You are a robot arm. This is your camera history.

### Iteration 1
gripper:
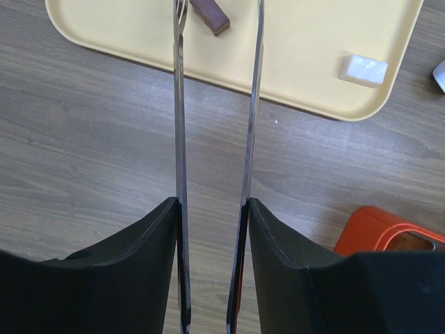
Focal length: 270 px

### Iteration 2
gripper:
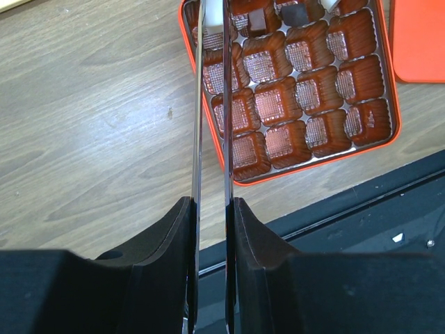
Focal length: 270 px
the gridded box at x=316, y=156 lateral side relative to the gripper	Right
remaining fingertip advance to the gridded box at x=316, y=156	10.4 centimetres
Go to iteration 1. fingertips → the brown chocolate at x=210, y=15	16.2 centimetres
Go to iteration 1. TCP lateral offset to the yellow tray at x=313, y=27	Right by 8.6 centimetres
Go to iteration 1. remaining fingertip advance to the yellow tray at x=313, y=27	17.2 centimetres
